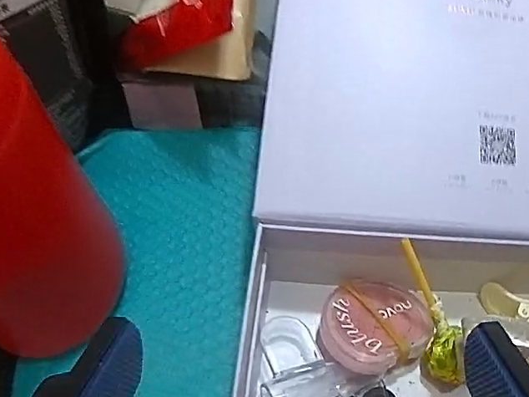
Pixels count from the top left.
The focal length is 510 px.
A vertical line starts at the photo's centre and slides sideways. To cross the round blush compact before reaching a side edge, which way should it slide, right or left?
right

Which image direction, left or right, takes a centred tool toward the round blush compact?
right

